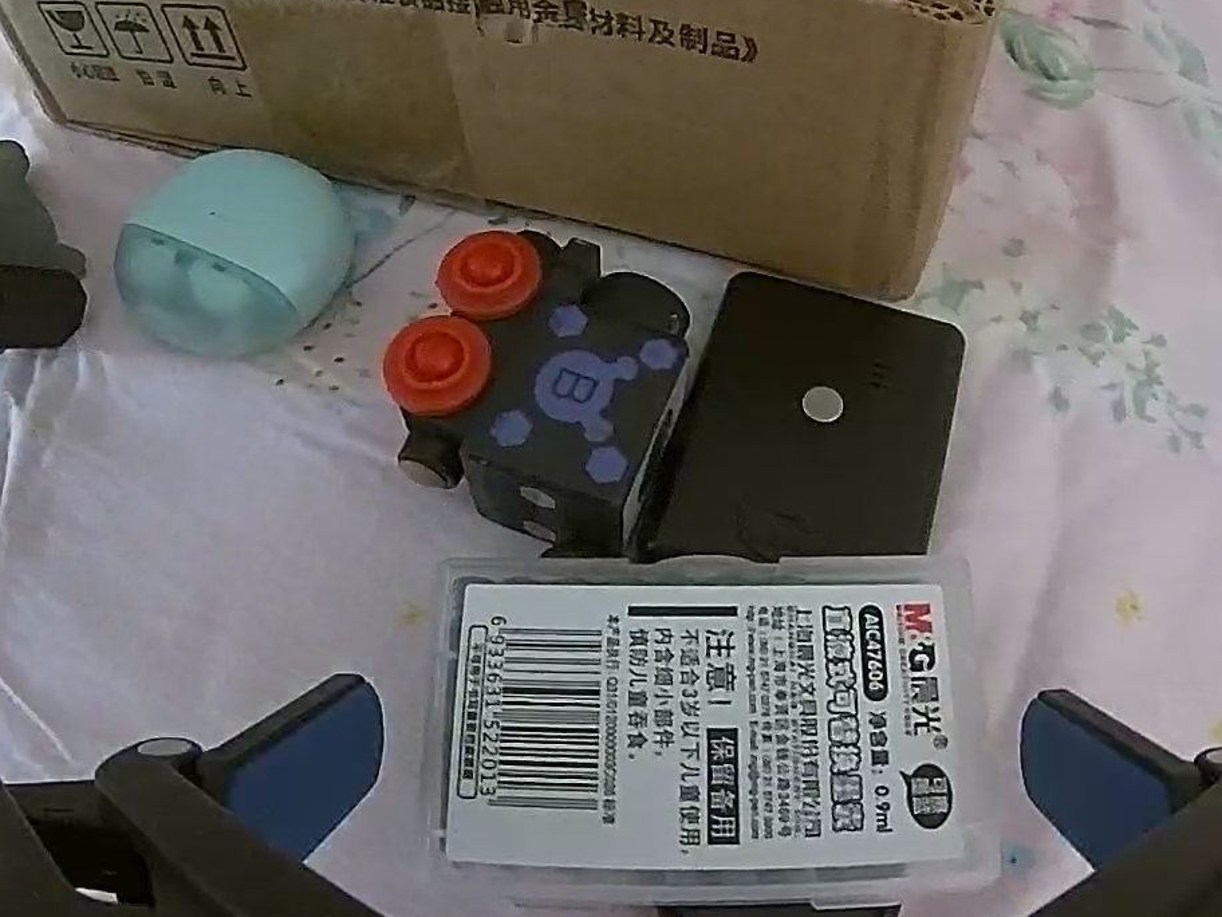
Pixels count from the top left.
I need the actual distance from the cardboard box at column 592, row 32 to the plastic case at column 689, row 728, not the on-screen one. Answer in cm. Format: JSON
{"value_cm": 11.6}
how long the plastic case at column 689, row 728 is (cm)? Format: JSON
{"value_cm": 8.2}
